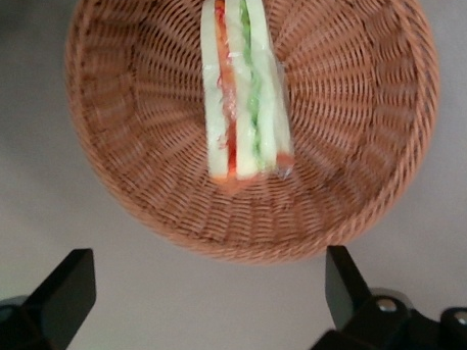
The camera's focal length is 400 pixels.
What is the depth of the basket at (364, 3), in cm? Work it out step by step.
Physical size ≈ 28.9 cm
Edge pixels: (82, 141), (422, 12)
Size in pixels = √((422 - 82)² + (141 - 12)²) = 364 px
Distance from the camera = focal length × physical size / size in pixels = 400 × 28.9 / 364 = 31.8 cm
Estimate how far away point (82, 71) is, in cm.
32.1
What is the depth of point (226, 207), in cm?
37.2
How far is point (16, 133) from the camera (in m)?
0.407
